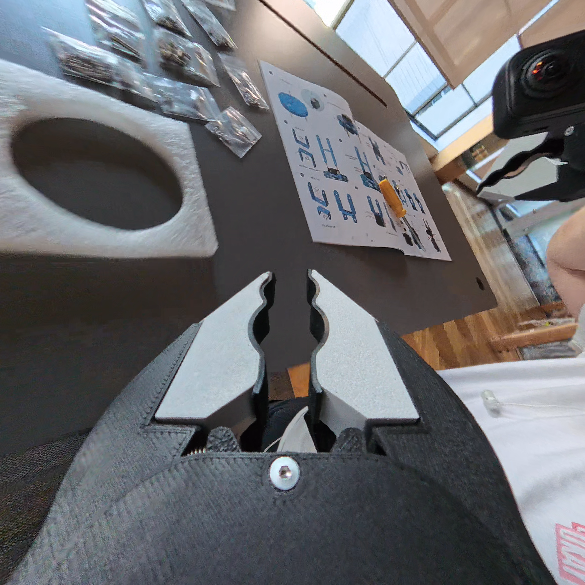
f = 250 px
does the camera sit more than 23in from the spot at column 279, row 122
no

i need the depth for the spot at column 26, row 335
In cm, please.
12cm

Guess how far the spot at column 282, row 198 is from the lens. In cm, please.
28cm

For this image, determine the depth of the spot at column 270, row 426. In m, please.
0.27m

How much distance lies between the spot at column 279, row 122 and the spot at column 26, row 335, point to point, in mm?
334mm

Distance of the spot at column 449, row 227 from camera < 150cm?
yes

